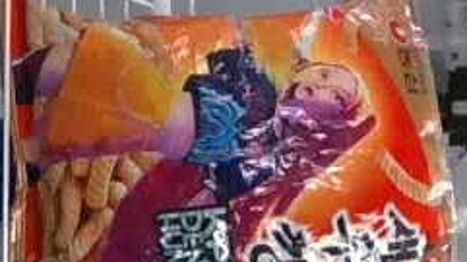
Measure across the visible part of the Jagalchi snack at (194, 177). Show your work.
Real size ≈ 20.3 cm
Edges: (21, 186), (445, 166)
Size in the image = √((445 − 21)² + (186 − 166)²) = 424 px
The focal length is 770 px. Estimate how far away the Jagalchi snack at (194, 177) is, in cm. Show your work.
Depth = focal length × real size / size in the image = 770 × 20.3 / 424 = 36.9 cm
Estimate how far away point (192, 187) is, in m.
0.335
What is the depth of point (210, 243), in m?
0.334
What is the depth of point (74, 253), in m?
0.324
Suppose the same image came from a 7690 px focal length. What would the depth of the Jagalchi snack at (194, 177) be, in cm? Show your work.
Depth = focal length × real size / size in the image = 7690 × 20.3 / 424 = 368.2 cm
